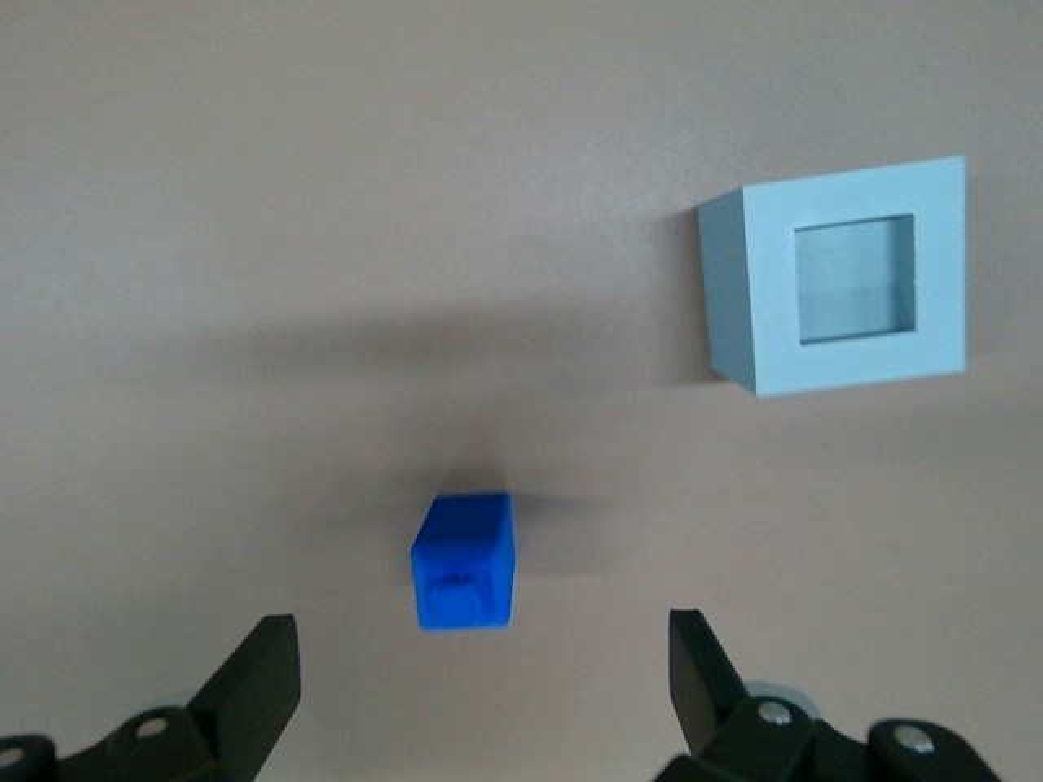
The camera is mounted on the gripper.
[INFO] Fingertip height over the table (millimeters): 210
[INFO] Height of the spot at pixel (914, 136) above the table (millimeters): 0
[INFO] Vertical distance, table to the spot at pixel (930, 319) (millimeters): 79
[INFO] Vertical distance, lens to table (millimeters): 352
